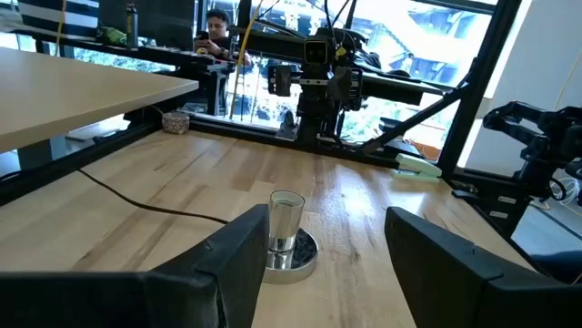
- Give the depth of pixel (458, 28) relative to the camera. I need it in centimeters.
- Looks like 271.3 cm.
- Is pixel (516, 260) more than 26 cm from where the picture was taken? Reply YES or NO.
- YES.
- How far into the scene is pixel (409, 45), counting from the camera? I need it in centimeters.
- That's 277.6 cm.
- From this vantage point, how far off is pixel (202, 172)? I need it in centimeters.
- I'd estimate 54.7 cm.
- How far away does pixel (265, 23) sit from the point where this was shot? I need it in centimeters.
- It's about 107.7 cm away.
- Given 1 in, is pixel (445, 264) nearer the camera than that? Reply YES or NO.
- NO.
